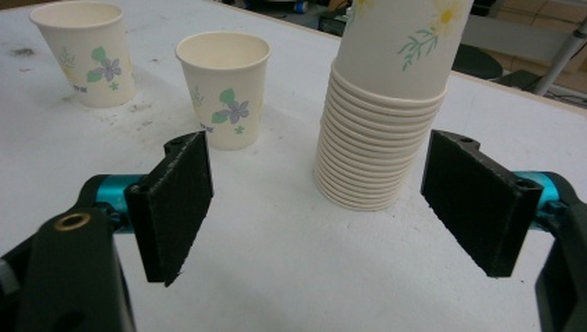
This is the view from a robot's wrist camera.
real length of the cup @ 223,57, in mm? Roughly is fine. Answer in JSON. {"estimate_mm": 98}
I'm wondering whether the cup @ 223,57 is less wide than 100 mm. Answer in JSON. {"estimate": true}
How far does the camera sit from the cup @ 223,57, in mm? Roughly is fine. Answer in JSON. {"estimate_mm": 261}
